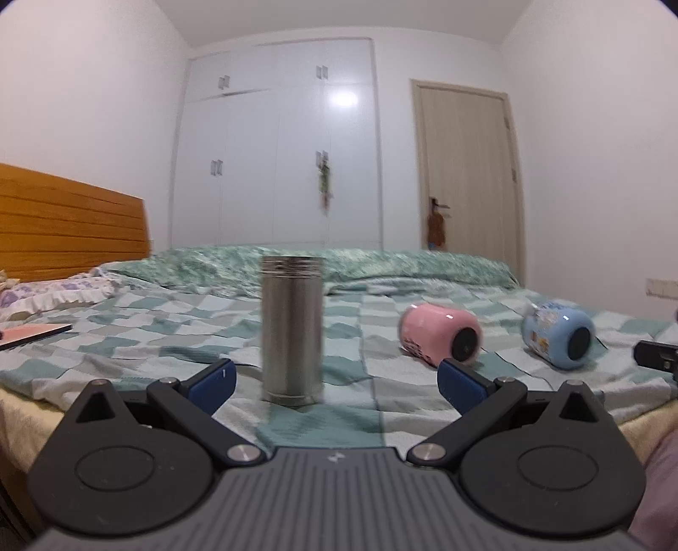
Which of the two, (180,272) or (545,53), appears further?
(545,53)

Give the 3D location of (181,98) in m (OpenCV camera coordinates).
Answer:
(-1.463, -1.716, 2.313)

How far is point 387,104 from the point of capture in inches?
90.67

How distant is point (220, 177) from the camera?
2.378m

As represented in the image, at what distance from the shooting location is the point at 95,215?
1.398 metres

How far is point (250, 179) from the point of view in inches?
93.41

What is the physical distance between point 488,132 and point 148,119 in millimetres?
2805

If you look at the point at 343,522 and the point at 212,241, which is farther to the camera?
the point at 212,241

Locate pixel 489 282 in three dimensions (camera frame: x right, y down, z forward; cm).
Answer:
(60.8, -0.6, 117.1)

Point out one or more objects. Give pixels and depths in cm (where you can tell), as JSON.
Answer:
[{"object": "pink book", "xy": [34, 334]}, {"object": "wooden headboard", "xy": [72, 225], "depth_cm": 118.9}, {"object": "steel cup", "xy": [291, 329], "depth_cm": 28.6}, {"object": "pink cup", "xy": [441, 336], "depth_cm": 37.3}, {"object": "blue cup", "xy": [558, 335], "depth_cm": 33.1}]

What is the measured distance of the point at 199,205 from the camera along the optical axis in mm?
2402

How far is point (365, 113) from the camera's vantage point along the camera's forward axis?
231.3 centimetres

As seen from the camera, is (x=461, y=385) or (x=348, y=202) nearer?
(x=461, y=385)

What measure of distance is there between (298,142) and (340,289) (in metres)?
1.712

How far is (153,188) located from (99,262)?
3.109 feet

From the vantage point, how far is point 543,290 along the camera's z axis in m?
2.140

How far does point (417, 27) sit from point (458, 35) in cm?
43.2

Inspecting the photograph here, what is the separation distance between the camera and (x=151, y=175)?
2073 mm
